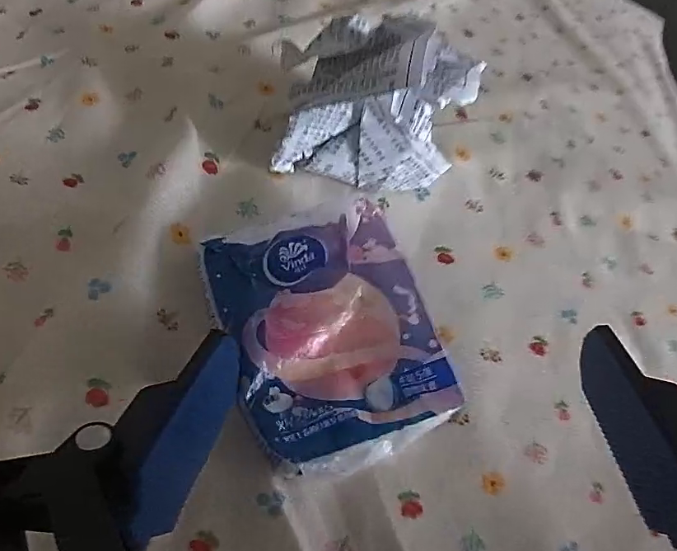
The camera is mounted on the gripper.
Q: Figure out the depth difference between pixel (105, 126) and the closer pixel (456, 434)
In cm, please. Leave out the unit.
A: 2.7
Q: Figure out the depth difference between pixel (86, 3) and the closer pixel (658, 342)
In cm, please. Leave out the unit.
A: 2.8
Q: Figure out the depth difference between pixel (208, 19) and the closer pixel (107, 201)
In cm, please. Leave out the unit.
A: 6.2
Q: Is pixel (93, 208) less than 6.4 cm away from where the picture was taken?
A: no
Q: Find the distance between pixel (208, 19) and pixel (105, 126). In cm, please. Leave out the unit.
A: 8.6
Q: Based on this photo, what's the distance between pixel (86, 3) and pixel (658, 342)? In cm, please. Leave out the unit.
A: 31.1
